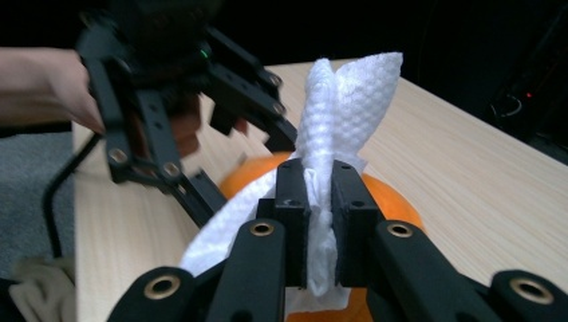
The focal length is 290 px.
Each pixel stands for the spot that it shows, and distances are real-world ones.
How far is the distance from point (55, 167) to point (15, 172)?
13.9cm

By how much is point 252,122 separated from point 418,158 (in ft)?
0.940

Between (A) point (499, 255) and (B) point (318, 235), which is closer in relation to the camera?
(B) point (318, 235)

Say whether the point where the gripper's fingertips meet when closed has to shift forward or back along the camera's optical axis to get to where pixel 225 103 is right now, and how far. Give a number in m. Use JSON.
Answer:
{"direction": "forward", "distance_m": 0.072}

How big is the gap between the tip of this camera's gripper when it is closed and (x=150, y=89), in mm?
96

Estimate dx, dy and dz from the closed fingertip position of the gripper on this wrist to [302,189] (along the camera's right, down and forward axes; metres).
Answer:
(-0.004, 0.001, -0.032)

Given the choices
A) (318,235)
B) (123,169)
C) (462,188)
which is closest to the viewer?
(318,235)

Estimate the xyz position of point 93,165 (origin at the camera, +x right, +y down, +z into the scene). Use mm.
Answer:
(-204, 5, 310)

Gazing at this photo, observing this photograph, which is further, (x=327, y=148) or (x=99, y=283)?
(x=99, y=283)

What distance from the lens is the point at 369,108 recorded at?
0.108 m

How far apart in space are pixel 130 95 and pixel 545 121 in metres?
1.600

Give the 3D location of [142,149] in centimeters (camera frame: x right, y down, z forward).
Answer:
(-7.0, -0.6, 14.5)

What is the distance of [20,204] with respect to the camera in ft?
3.587

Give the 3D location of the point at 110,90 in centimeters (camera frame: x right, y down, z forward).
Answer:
(-8.2, -3.3, 13.8)

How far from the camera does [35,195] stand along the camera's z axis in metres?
1.137

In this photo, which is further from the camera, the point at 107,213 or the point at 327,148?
the point at 107,213

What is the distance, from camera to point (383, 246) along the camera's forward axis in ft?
0.204

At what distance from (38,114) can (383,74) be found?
237mm

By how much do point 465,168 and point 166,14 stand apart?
1.311 ft

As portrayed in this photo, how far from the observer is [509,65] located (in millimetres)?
1337

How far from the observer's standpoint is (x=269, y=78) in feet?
0.627

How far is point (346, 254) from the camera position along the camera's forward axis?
7.4 centimetres

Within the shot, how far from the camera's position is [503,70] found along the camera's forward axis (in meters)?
1.355

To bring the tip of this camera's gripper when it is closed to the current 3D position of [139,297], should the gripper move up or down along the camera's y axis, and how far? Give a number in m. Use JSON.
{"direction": "down", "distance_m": 0.017}

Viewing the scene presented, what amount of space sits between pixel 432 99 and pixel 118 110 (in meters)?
0.563

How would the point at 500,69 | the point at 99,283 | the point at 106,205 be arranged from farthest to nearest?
the point at 500,69, the point at 106,205, the point at 99,283

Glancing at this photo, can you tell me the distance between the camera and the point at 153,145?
0.133m
